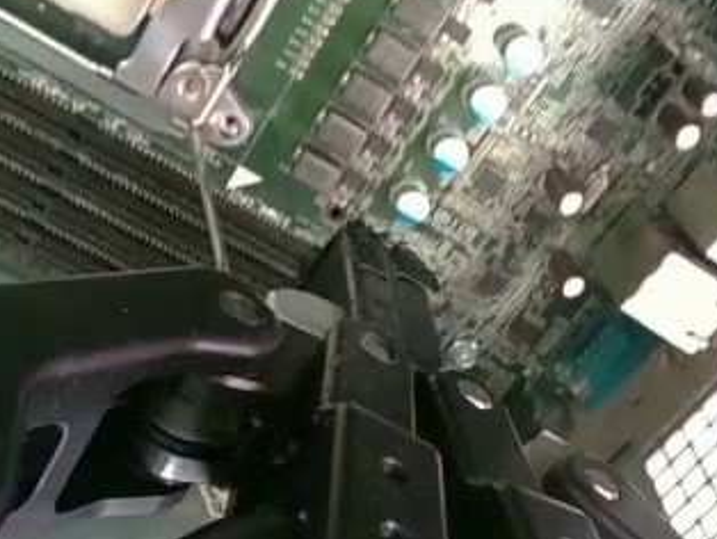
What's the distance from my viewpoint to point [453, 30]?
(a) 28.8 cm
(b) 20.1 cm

b

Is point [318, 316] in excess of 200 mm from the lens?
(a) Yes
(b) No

b

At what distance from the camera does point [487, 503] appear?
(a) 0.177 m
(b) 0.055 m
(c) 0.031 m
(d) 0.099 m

d

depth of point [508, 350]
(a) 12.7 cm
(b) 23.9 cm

b

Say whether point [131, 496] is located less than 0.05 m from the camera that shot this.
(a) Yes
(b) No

b

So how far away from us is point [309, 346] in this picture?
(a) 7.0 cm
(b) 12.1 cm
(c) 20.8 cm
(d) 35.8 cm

b

